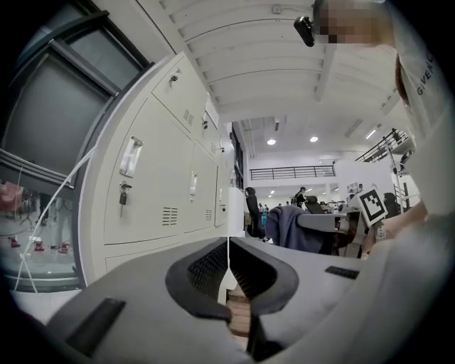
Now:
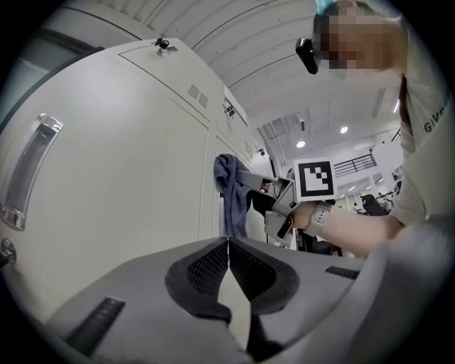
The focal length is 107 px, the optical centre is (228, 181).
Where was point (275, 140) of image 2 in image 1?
[249, 133]
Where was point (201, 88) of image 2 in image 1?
[190, 110]
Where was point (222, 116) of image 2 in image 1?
[199, 128]
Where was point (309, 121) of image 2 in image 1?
[284, 123]
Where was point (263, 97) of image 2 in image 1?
[243, 97]
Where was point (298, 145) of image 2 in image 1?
[269, 142]
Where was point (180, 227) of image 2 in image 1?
[178, 182]
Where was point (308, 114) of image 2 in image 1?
[285, 117]
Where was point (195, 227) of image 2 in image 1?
[182, 183]
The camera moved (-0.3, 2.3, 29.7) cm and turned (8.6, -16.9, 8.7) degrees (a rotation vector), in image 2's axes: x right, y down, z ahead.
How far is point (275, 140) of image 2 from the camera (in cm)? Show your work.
In image 1: (249, 133)
Lens distortion: small
With the camera's turn undone = (249, 133) rotated by (-8.6, 16.9, -8.7) degrees = (275, 143)
Shift in y = 143 − 140 = 3 px, too small to triangulate
Depth by eye ≈ 485.3 cm
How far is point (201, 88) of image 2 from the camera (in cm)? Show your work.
In image 1: (190, 110)
Lens distortion: too large to triangulate
Depth by eye ≈ 26.8 cm
